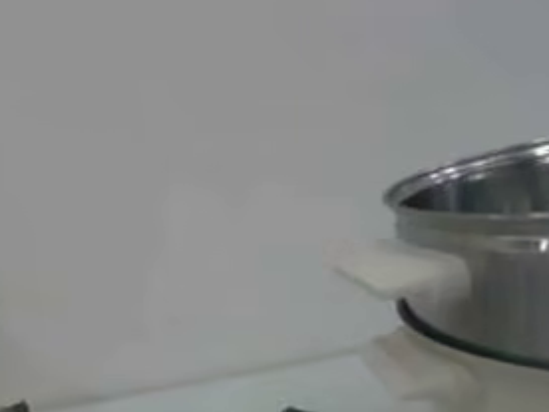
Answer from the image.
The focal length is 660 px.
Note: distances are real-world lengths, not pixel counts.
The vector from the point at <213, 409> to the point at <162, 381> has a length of 3.3 inches.
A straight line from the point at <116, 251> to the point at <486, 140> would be 15.9 inches long.
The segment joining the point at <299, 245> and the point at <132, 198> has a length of 7.4 inches.
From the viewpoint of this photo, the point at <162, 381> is 28.7 inches away.
